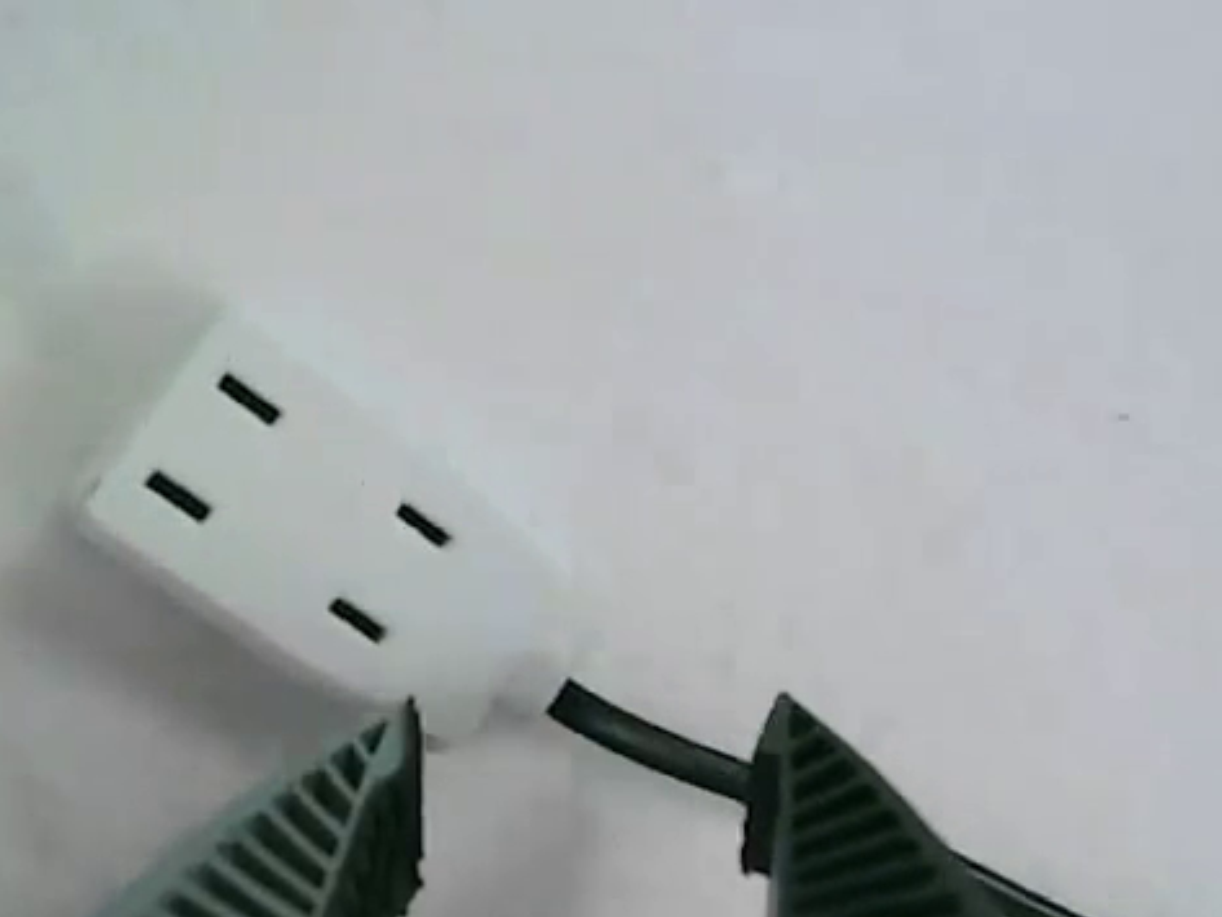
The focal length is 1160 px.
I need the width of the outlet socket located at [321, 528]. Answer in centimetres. 2.8 cm.
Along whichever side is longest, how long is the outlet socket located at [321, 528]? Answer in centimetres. 6.1 cm.
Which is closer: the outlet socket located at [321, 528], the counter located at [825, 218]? The outlet socket.
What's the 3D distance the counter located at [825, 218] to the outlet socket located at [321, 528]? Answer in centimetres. 8.2 cm.
